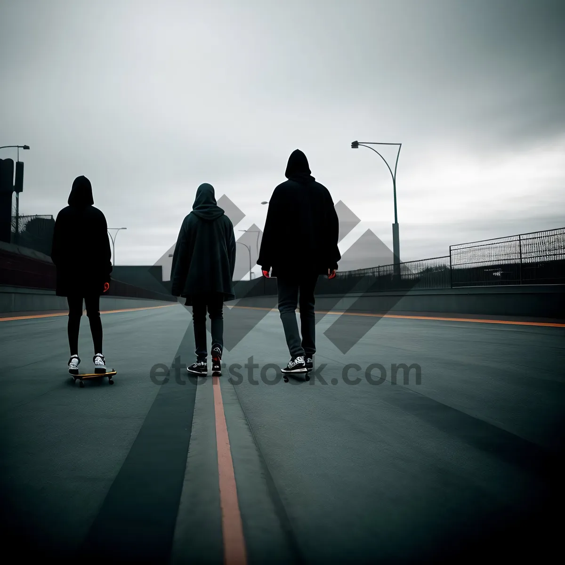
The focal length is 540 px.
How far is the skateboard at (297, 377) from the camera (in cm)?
554.9
